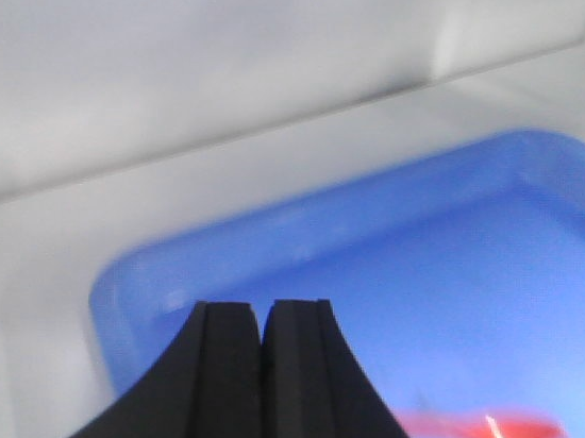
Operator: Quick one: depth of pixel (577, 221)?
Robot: 0.344 metres
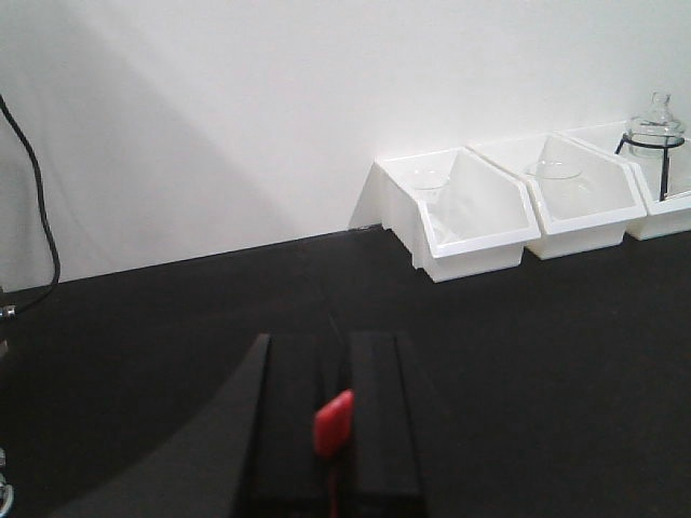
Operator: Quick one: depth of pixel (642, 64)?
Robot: 0.901 metres
